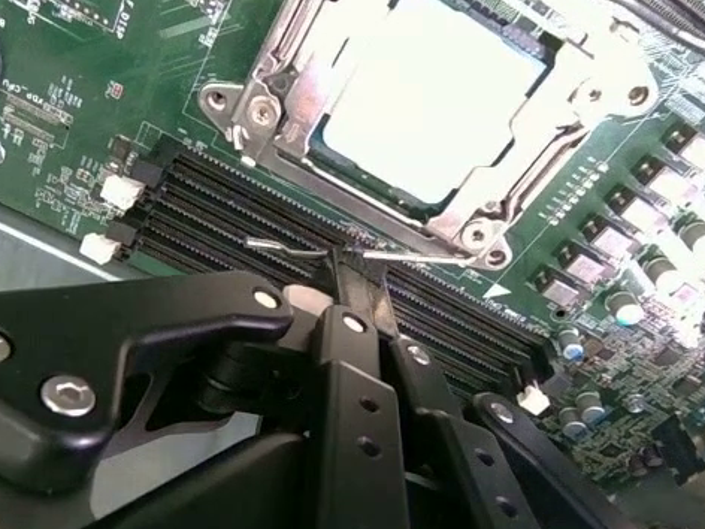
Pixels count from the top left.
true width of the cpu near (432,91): 4.3 cm
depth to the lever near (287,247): 18.2 cm
